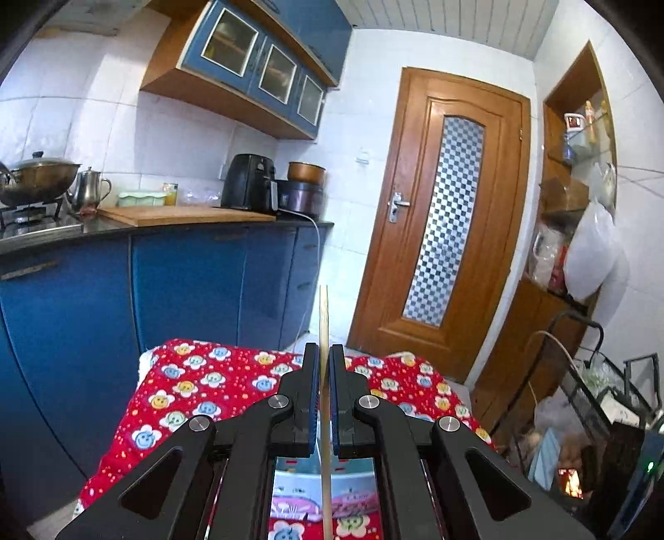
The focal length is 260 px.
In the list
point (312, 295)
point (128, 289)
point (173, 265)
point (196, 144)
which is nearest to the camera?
point (128, 289)

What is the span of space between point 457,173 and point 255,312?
1331mm

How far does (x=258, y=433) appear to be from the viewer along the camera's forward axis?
6.3 cm

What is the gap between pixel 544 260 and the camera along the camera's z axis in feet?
2.96

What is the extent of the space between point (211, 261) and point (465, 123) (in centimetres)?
154.2

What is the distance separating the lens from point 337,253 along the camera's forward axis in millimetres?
1630

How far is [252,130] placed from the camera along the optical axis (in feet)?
4.40

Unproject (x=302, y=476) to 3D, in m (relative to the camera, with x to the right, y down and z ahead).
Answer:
(-0.019, 0.150, 0.160)

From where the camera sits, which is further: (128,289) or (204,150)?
(204,150)

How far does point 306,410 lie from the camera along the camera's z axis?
7.7cm

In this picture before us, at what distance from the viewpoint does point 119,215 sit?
0.50m

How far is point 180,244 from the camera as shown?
635mm

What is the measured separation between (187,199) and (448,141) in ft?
4.66

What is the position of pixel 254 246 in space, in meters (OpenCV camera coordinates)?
(-0.282, -0.148, 0.976)

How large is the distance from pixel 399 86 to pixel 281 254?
4.263 ft

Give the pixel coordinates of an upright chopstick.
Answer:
(323, 315)

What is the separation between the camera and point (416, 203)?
1.36 metres
